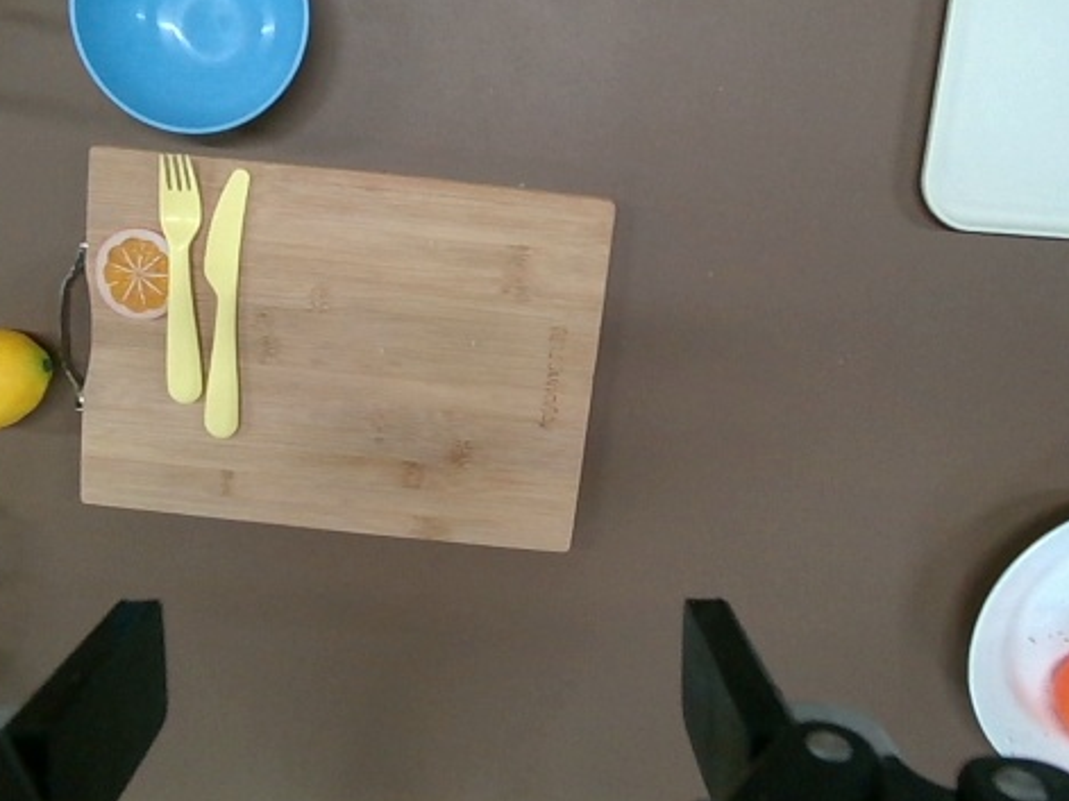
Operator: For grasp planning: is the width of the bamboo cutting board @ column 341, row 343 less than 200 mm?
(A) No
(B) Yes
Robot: (A) No
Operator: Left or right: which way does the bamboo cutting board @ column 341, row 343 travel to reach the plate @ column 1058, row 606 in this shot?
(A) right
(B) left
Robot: (A) right
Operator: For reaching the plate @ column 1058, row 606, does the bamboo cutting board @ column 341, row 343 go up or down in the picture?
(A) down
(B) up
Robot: (A) down
